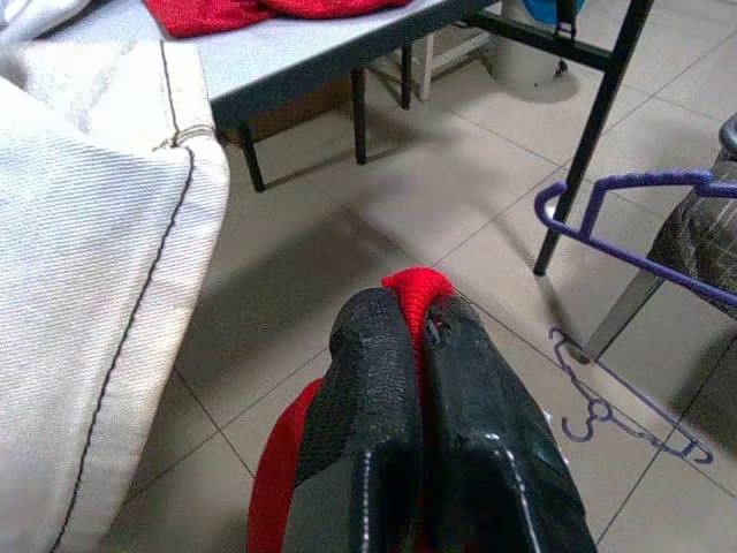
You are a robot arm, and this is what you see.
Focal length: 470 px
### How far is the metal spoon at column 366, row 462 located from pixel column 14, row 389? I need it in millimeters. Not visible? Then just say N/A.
N/A

